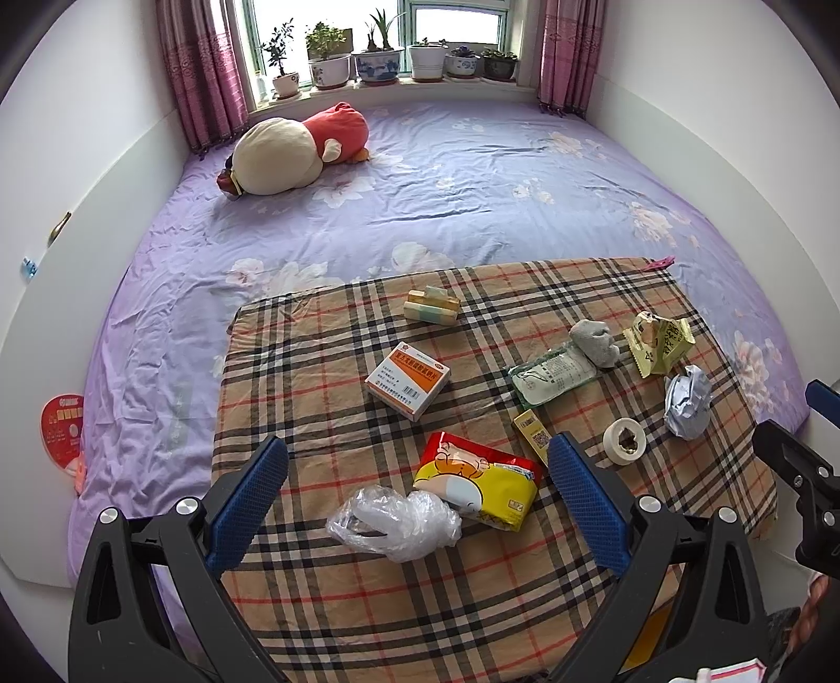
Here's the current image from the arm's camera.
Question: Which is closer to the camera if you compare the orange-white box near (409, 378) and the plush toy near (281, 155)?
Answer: The orange-white box

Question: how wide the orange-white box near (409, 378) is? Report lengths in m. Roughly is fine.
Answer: About 0.05 m

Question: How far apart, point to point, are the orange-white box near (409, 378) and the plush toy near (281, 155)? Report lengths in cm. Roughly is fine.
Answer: About 90 cm

